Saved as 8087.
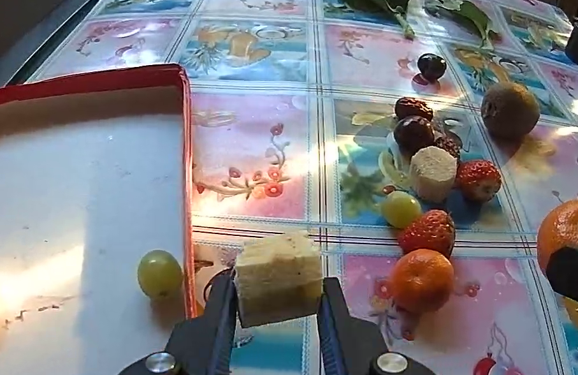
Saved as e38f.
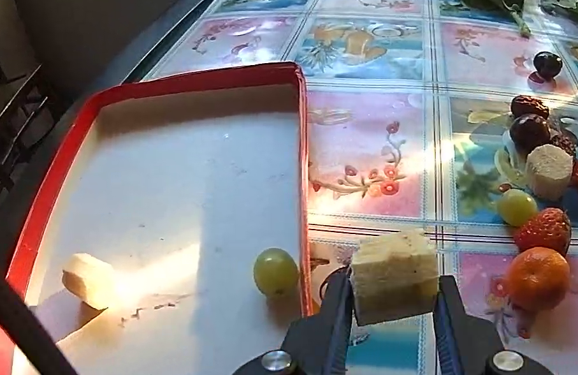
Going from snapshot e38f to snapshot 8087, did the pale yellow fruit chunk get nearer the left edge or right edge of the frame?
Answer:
Left edge
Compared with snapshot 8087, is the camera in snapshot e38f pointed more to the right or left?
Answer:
Left
